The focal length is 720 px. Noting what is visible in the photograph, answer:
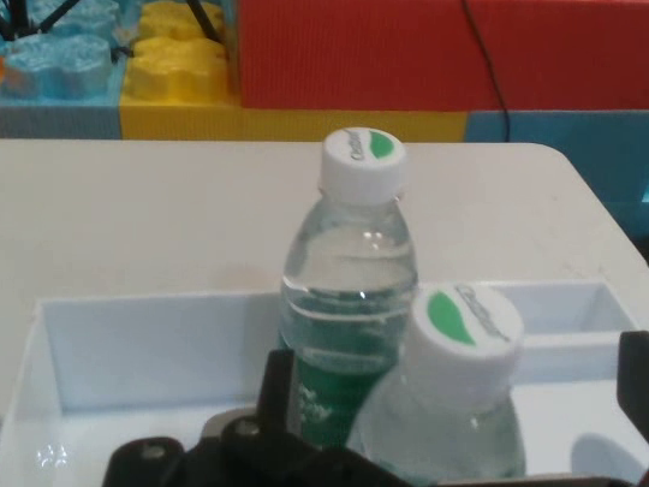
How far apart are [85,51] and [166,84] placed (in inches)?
4.82

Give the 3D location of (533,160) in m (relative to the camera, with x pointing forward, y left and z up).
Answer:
(0.674, -0.193, 0.077)

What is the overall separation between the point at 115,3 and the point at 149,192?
2.117ft

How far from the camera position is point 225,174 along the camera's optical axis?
24.19 inches

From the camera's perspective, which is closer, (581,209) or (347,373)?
(347,373)

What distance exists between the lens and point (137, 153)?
633mm

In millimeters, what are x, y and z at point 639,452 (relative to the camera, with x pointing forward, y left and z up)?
(315, -135, -90)

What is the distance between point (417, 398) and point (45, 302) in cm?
21.7

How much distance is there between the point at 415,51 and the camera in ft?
3.00

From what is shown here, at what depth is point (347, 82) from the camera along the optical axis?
92.9 centimetres

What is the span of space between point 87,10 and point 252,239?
0.69 meters

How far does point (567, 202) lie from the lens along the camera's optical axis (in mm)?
619

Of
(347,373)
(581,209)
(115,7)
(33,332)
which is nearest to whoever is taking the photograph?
(347,373)

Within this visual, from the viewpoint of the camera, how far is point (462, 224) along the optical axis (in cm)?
58.1

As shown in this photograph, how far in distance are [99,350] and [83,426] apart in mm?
45

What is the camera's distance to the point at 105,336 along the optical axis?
1.222 feet

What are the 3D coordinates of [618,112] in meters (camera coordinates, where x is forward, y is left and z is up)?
(1.008, -0.404, 0.181)

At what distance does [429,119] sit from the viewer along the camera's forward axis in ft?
3.21

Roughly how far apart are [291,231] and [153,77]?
455 millimetres

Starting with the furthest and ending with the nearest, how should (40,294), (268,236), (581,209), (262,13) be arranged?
1. (262,13)
2. (581,209)
3. (268,236)
4. (40,294)

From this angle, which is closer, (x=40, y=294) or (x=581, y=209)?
(x=40, y=294)

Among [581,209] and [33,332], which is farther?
[581,209]

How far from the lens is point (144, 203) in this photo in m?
0.57
